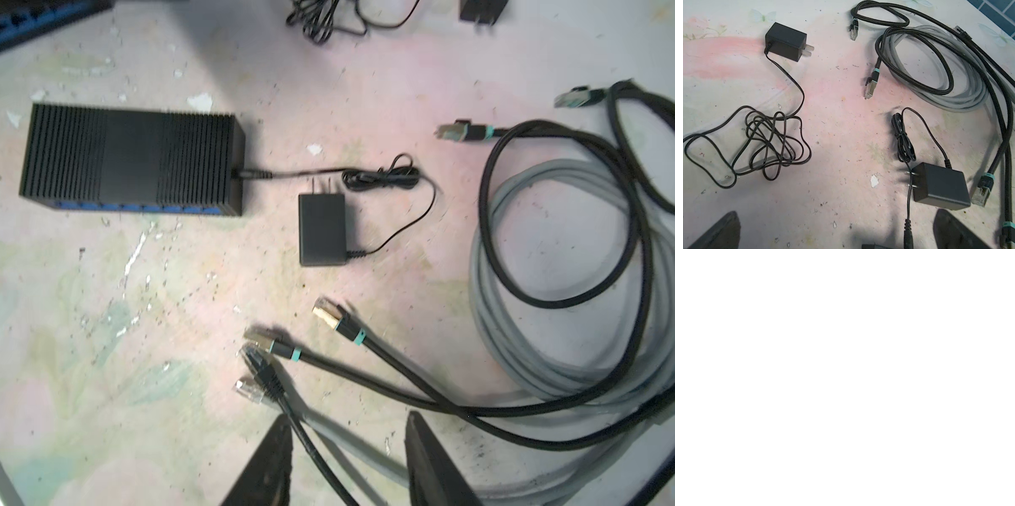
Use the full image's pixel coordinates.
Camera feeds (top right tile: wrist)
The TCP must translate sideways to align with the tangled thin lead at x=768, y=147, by 6.9 cm left.
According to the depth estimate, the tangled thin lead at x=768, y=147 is 21.0 cm from the camera.
